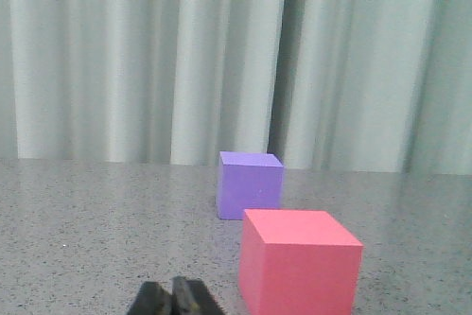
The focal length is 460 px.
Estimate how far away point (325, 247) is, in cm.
28.0
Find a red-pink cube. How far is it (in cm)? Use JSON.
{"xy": [300, 257], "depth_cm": 28.2}
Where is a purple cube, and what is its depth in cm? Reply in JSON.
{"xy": [250, 177], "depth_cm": 47.3}
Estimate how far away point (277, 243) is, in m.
0.279
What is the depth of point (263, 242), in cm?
28.4
